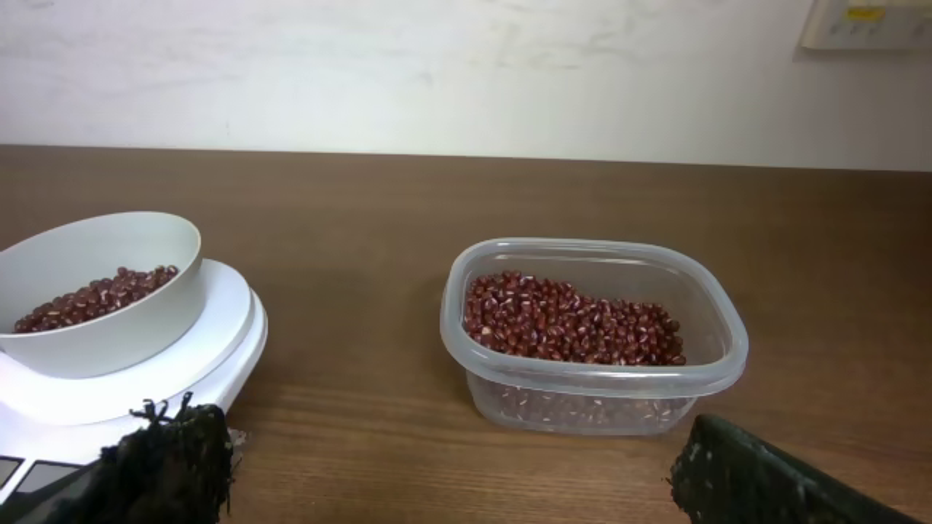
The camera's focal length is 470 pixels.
In this wrist-cam shot, is the scale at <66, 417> on the left or the right side of the fingers?
left
Which way should I jog the tool to line it up with the bowl at <73, 255>, left or right?
left
At what distance from the camera does the bowl at <73, 255> appear, in centimeters? Digits only.
30.8
Work out how far the scale is from the camera's viewpoint. Measure in centimeters. Digits only.
25.1
